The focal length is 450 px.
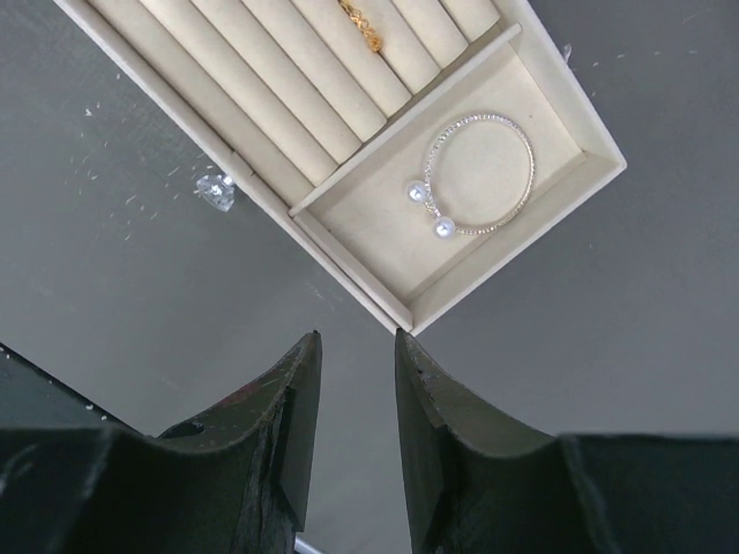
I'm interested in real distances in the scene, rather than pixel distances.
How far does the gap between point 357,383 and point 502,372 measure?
0.291ft

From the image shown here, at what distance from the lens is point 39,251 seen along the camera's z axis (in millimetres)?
226

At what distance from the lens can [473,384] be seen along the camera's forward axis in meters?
0.277

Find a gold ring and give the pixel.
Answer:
(361, 25)

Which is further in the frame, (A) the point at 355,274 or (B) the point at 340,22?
(A) the point at 355,274

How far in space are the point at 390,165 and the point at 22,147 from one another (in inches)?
6.74

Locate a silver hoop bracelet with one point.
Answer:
(479,173)

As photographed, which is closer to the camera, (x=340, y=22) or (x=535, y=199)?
(x=340, y=22)

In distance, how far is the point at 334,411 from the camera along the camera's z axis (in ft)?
0.909

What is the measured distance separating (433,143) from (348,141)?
42 millimetres

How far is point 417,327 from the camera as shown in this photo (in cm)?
22.4

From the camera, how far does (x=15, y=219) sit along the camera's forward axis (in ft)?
0.720

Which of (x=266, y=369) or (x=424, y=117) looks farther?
(x=266, y=369)

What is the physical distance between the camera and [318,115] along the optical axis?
0.643 ft

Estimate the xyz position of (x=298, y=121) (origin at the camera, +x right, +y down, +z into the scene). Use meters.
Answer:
(-0.031, -0.070, 0.197)

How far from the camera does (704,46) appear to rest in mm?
210

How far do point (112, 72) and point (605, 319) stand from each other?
0.938ft

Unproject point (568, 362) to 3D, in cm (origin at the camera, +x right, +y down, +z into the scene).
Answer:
(12.2, 5.0, 27.6)

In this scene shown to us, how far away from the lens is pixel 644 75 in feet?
0.701
